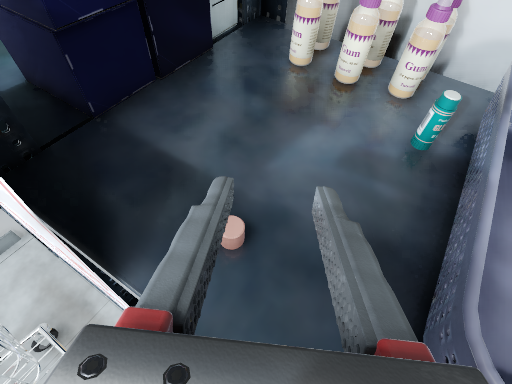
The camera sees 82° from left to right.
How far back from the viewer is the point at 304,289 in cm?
22.2

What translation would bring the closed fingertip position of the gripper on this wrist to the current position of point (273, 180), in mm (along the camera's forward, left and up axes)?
(117, -7, 13)

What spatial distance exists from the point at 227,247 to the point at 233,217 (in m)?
0.025

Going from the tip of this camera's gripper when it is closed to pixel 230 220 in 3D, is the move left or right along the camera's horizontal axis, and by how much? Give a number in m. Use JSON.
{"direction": "left", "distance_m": 0.030}

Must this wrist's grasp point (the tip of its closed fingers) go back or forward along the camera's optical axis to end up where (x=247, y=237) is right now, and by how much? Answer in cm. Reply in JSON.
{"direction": "forward", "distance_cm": 7.8}

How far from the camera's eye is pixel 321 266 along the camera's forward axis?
234 millimetres

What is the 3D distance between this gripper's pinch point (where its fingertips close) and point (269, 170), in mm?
127

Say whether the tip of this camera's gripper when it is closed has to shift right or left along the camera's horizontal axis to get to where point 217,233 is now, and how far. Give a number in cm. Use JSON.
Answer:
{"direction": "left", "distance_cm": 2.5}

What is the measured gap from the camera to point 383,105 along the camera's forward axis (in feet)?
1.203

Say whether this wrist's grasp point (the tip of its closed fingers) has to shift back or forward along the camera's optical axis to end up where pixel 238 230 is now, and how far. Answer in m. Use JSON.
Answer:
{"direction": "forward", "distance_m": 0.060}

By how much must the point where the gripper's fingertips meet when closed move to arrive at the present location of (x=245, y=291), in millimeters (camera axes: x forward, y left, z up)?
(51, 18, -73)

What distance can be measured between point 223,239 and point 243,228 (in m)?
0.018

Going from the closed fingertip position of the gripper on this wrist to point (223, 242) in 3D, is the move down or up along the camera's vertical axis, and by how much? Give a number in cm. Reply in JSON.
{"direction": "down", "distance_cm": 3.9}

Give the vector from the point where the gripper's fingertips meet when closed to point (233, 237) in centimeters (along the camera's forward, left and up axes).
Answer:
(5.7, 2.7, -3.3)

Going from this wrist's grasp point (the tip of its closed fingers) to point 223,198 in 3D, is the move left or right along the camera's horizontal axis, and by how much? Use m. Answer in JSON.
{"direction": "left", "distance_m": 0.026}

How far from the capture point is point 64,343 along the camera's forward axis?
129.1 centimetres

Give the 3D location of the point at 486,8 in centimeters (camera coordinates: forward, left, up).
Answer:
(36.5, -28.8, 22.9)

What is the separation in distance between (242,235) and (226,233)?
0.043 ft

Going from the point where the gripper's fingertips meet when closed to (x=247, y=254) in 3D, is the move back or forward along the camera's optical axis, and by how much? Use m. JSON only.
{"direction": "forward", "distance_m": 0.069}

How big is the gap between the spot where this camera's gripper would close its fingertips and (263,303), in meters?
0.093
